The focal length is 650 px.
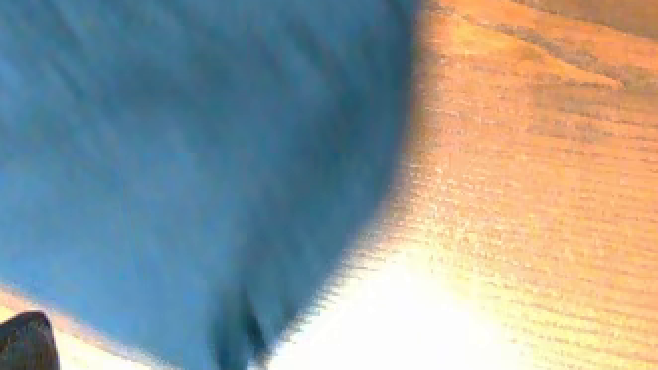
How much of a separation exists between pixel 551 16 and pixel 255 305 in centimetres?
18.3

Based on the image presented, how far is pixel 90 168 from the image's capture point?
31.9 cm

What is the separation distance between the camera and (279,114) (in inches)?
11.67

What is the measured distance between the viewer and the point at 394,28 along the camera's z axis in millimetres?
285

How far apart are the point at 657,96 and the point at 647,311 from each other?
0.290ft

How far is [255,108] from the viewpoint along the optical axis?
0.299 m

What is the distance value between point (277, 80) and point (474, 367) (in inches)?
6.00

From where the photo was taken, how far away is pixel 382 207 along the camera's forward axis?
0.940 ft

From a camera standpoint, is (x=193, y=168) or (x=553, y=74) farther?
(x=193, y=168)

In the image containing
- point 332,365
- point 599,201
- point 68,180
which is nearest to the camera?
point 599,201

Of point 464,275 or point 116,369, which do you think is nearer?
point 464,275

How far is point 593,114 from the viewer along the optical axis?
265 millimetres

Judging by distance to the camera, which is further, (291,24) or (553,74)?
(291,24)

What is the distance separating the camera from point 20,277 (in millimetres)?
329

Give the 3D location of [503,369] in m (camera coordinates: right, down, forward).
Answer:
(0.074, 0.077, 0.273)

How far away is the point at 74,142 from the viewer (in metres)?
0.321

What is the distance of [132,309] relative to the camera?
0.314 metres

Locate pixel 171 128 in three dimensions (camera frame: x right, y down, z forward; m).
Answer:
(-0.074, -0.027, 0.308)

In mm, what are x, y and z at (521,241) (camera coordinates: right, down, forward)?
(82, 24, 272)

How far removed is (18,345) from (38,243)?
255mm

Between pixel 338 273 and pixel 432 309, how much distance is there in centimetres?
4.4

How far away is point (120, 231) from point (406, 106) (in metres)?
0.148

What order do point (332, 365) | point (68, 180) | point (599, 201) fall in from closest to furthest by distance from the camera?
point (599, 201)
point (332, 365)
point (68, 180)
